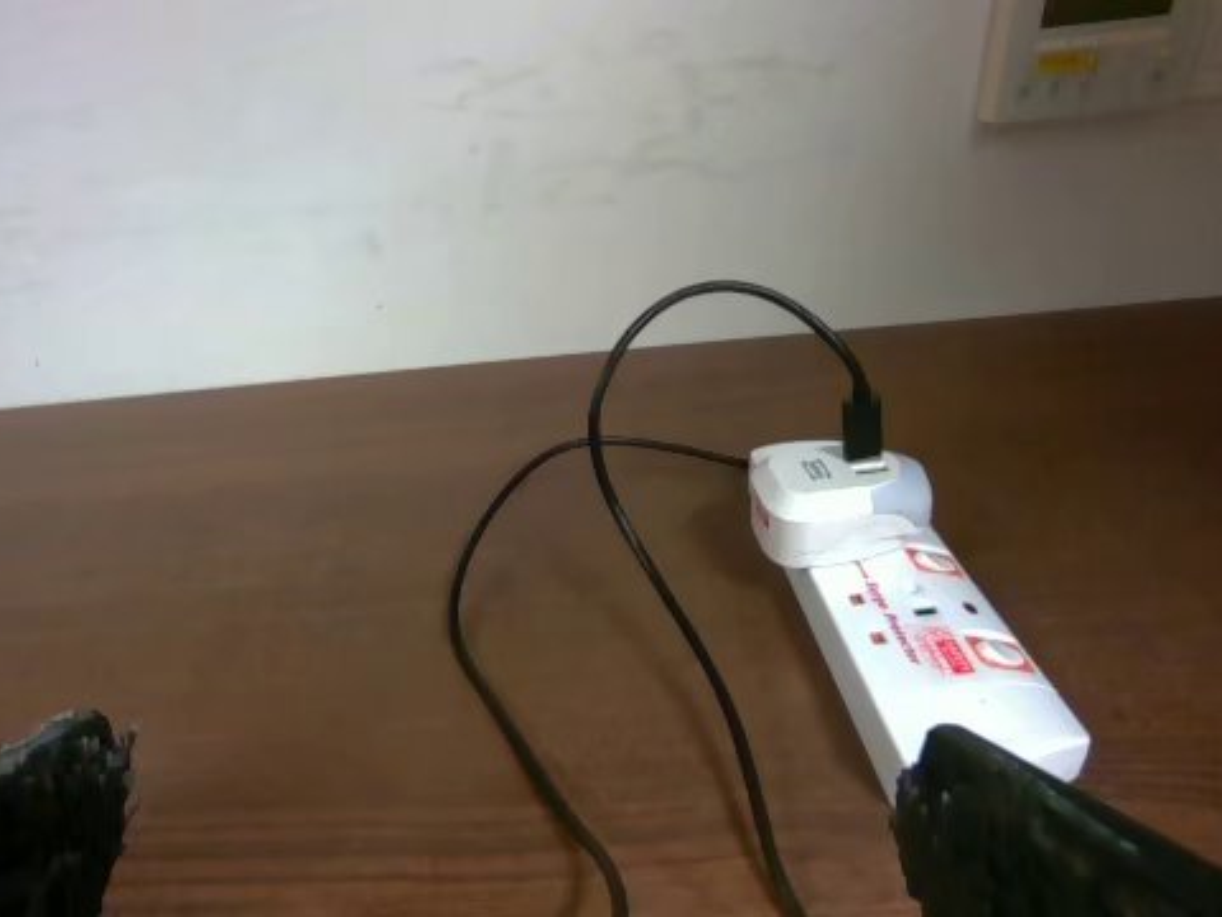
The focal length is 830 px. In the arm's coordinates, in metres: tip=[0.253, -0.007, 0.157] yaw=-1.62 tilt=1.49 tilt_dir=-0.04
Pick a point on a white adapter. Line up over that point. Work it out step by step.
White adapter: at (831, 500)
Where the gripper would land: below the image
Error right in the image ≈ 0.114 m
Error up in the image ≈ 0.219 m
Image right, in the arm's axes = (cos(yaw), sin(yaw)) = (cos(-1.62), sin(-1.62)) = (-0.049, -0.999)
Image up, in the arm's axes = (-sin(yaw), cos(yaw)) = (0.999, -0.049)
Move = error right × image right + error up × image up = 0.114 × (-0.049, -0.999) + 0.219 × (0.999, -0.049) = (0.213, -0.125) m
Target = tip + move = (0.253, -0.007) + (0.213, -0.125) = (0.466, -0.132) m
Distance to move = √(0.213² + (-0.125)²) = 0.247 m
Lined up before moving (within 0.02 m)? 0.247 ≥ 0.02, so no
